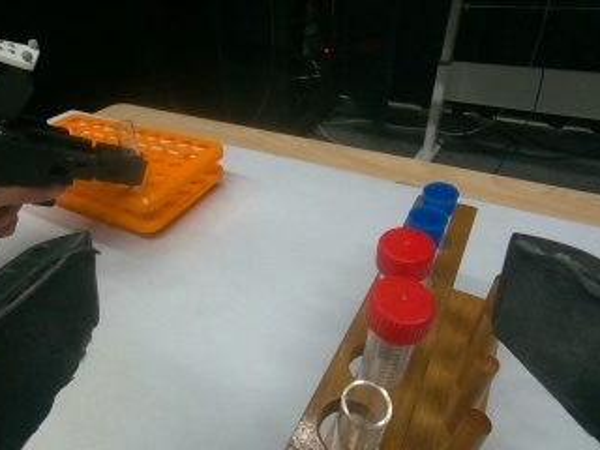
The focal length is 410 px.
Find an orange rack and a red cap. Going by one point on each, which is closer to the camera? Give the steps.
Orange rack: pixel (137, 209), depth ≈ 35.5 cm
Red cap: pixel (400, 304), depth ≈ 12.9 cm
Compare the depths: 12.9 < 35.5
Closer to the camera: red cap
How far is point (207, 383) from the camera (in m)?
0.258
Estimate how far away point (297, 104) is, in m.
1.832
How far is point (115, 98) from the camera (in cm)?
154.3
